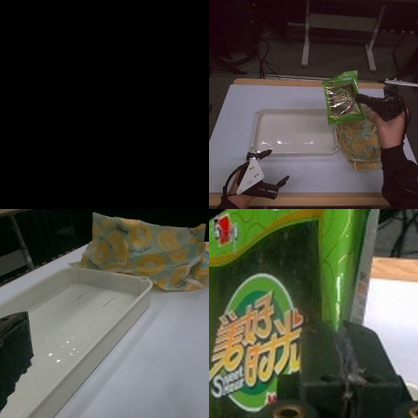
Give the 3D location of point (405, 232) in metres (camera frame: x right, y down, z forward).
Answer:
(0.370, -0.327, 1.580)

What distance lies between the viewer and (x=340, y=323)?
105mm

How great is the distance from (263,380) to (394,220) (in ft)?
5.333

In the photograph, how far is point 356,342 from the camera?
93 millimetres

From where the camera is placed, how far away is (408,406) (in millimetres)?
72

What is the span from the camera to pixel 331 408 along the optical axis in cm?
7.7

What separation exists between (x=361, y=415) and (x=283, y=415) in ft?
0.052

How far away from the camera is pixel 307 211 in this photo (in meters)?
0.125

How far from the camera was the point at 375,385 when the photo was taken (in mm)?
75

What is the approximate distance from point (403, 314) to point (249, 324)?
0.323 m

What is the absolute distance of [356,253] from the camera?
0.353 ft

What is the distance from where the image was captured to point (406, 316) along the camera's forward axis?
0.444 metres

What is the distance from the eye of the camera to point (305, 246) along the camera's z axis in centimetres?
12.5

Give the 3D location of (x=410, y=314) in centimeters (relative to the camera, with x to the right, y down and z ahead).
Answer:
(11.1, 0.2, 44.4)

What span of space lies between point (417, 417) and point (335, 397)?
1.6 centimetres

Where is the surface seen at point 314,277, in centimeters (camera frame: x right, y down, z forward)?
(0.0, -1.1, 11.9)
